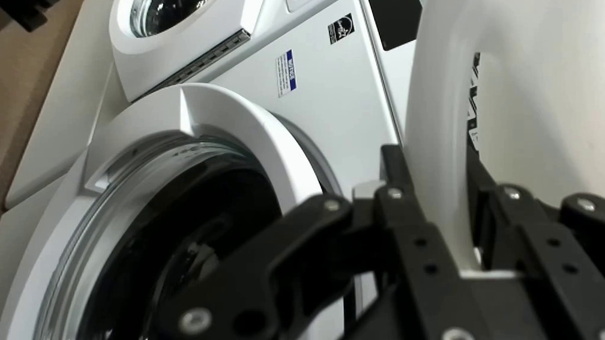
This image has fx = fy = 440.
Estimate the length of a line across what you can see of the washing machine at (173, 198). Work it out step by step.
Actual span ≈ 56.8 cm
Edge pixels: (0, 321), (375, 56)
Span in pixels = sqrt((375 - 0)^2 + (321 - 56)^2) = 459 px
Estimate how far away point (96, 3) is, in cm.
118.1
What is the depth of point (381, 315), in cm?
8.5
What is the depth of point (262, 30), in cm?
66.5
